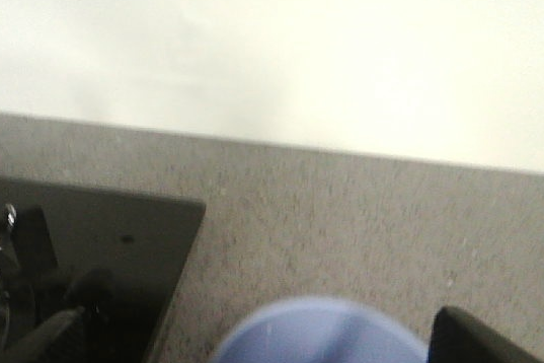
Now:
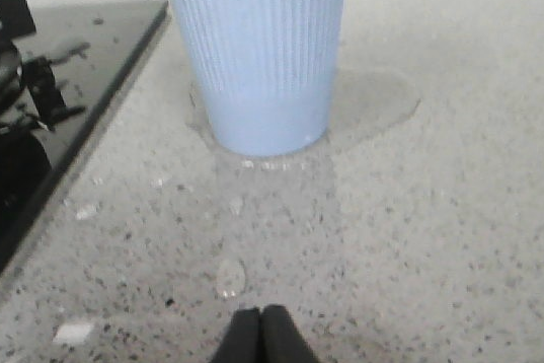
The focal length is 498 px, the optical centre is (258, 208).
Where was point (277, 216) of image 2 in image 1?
out of view
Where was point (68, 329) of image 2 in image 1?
out of view
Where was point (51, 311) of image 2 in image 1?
out of view
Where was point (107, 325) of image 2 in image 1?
out of view
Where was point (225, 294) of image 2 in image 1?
out of view
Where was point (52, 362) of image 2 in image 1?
out of view
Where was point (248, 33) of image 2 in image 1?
out of view
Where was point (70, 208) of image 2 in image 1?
out of view
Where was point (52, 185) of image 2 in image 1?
out of view
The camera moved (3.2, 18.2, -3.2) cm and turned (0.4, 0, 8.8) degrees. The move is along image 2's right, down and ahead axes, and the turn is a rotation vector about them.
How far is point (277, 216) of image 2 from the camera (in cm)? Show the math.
Same point in image 1: out of view, so can't triangulate
Estimated depth ≈ 20.1 cm
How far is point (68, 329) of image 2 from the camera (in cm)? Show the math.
Same point in image 1: out of view, so can't triangulate
Estimated depth ≈ 16.4 cm
